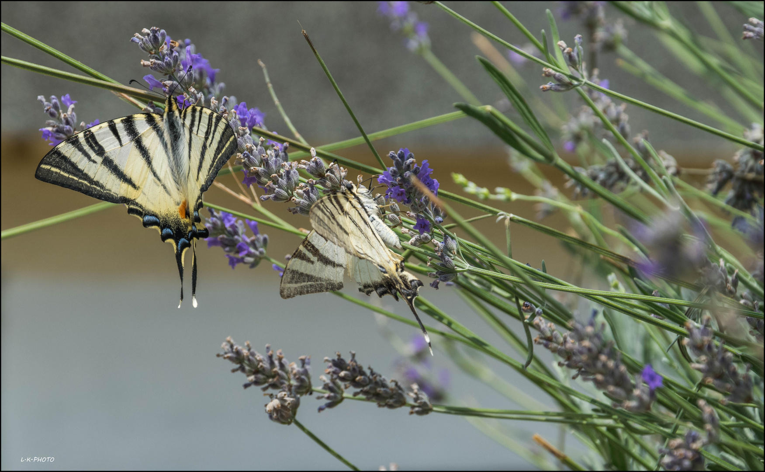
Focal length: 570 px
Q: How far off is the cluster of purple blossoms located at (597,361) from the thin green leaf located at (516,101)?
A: 8.8cm
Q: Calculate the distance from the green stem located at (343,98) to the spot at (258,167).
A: 3.9cm
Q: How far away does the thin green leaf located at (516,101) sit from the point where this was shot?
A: 19.2cm
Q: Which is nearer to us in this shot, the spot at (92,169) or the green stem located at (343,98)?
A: the green stem located at (343,98)
